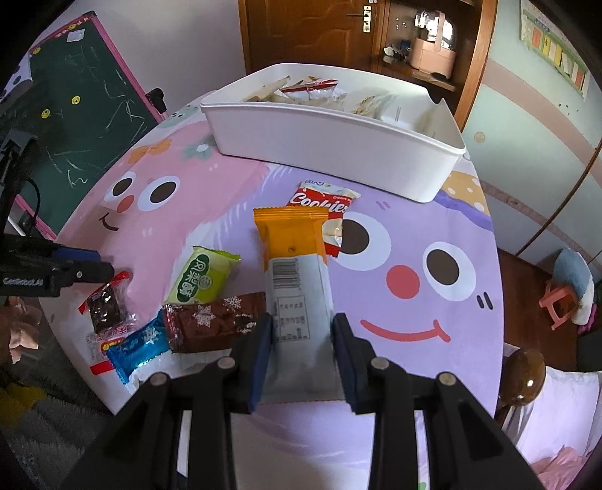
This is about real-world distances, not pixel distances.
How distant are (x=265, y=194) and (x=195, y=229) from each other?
0.09 meters

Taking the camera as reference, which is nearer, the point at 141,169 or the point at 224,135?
the point at 224,135

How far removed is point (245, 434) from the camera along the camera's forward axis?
0.13m

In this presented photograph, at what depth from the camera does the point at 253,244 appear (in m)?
0.21

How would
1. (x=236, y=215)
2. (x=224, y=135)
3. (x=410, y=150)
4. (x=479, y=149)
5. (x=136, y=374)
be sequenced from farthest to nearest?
(x=479, y=149) > (x=224, y=135) > (x=236, y=215) > (x=410, y=150) > (x=136, y=374)

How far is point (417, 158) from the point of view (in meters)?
0.19

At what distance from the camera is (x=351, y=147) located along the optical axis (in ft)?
0.69

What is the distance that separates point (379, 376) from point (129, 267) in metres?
0.25

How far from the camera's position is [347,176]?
250 millimetres

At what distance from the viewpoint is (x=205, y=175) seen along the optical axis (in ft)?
0.89

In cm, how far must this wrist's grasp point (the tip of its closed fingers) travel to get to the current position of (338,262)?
8.5

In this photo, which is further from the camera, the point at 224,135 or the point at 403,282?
the point at 224,135

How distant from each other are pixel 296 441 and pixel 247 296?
0.11 meters

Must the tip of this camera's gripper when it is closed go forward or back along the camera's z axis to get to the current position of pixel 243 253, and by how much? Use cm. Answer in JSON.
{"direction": "forward", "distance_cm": 7.7}

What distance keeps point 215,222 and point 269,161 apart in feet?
0.36

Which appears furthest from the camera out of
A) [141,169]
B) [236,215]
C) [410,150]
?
[141,169]

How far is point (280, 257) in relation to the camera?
0.14m

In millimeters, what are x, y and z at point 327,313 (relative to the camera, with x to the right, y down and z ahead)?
(13, 28, 117)

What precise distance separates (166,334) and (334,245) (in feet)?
0.52

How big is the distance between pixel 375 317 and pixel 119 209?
0.35 m

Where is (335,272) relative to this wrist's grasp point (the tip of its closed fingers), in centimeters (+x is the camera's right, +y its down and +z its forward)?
(2.8, -2.5, 6.6)

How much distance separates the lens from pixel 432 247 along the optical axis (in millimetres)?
208

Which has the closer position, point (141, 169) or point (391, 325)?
point (391, 325)

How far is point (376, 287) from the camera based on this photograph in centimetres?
18.7

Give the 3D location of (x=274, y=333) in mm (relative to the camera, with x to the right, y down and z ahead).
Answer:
(-14, 37, 111)

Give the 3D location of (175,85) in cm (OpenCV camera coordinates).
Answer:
(-62.9, -86.2, 76.5)

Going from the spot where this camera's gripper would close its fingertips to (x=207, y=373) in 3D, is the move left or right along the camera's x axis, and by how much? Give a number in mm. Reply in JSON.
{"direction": "left", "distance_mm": 34}
